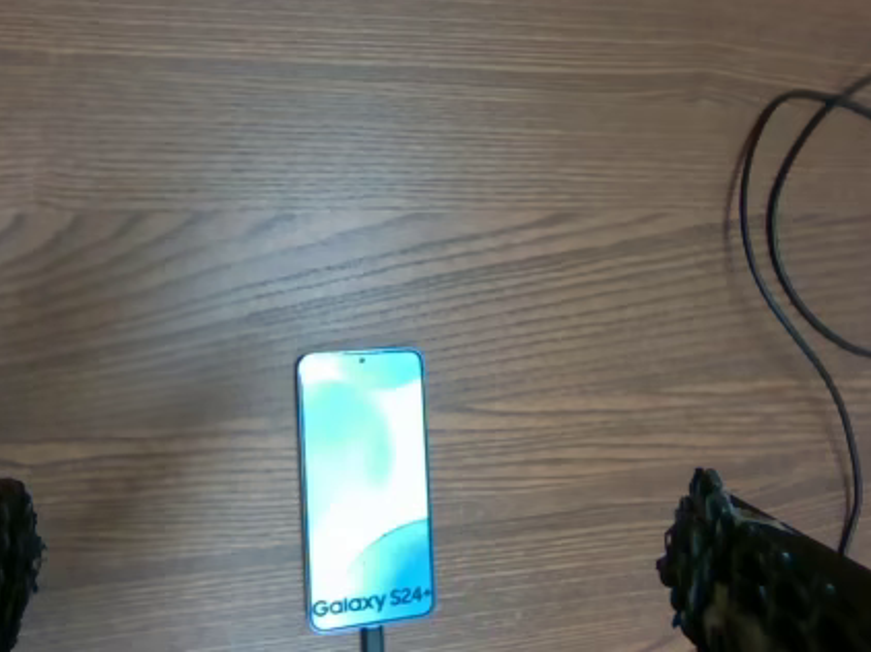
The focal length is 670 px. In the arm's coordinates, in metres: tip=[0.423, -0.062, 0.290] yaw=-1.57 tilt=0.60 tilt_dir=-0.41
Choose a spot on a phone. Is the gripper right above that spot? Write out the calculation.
Phone: at (370, 566)
Where the gripper would land: (224, 384)
Offset right in the image: about 0.085 m
Offset up in the image: about -0.105 m
Image right, in the arm's axes = (cos(yaw), sin(yaw)) = (cos(-1.57), sin(-1.57)) = (0.001, -1.000)
Image up, in the arm's axes = (-sin(yaw), cos(yaw)) = (1.000, 0.001)
Move = offset right * image right + offset up * image up = 0.085 * (0.001, -1.000) + (-0.105) * (1.000, 0.001) = (-0.105, -0.085) m
Target = tip + move = (0.423, -0.062) + (-0.105, -0.085) = (0.318, -0.147) m
Distance to move = sqrt((-0.105)^2 + (-0.085)^2) = 0.135 m
Lined up (within 0.02 m)? 0.135 >= 0.02, so no
